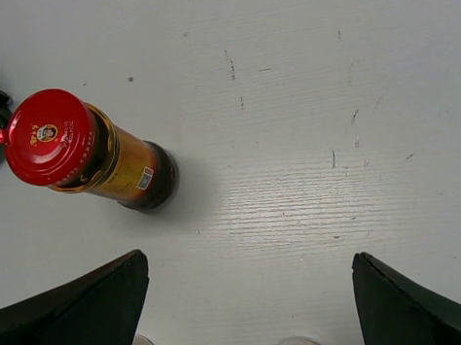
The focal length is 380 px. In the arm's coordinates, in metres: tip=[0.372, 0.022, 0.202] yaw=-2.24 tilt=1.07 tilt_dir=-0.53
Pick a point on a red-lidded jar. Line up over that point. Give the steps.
Red-lidded jar: at (65, 148)
Where the gripper would land: (310, 271)
Offset right in the picture ≈ -0.138 m
Offset up in the picture ≈ 0.074 m
Picture right, in the arm's axes = (cos(yaw), sin(yaw)) = (cos(-2.24), sin(-2.24)) = (-0.620, -0.784)
Picture up, in the arm's axes = (-sin(yaw), cos(yaw)) = (0.784, -0.620)
Move = offset right × picture right + offset up × picture up = -0.138 × (-0.620, -0.784) + 0.074 × (0.784, -0.620) = (0.144, 0.062) m
Target = tip + move = (0.372, 0.022) + (0.144, 0.062) = (0.516, 0.084) m
Distance to move = √(0.144² + 0.062²) = 0.157 m
Lined up before moving (within 0.02 m)? 0.157 ≥ 0.02, so no
